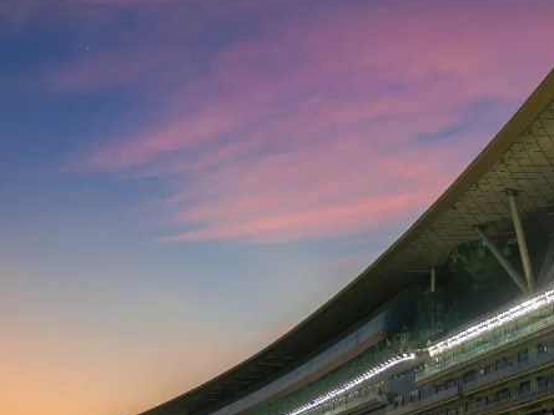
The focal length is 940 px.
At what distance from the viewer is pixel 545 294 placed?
7463cm

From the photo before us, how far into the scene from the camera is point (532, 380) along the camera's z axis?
7550cm

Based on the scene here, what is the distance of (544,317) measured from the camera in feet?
243

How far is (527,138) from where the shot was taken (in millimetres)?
78328
